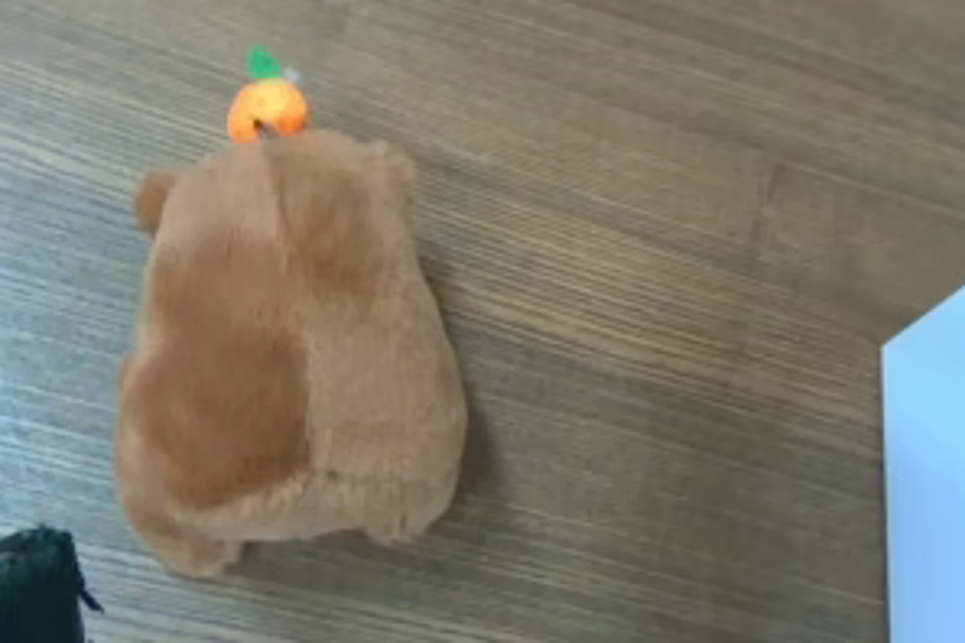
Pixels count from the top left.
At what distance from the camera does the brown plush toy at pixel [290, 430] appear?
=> Depth: 8.7 in.
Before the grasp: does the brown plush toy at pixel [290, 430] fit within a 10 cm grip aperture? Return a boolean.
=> True
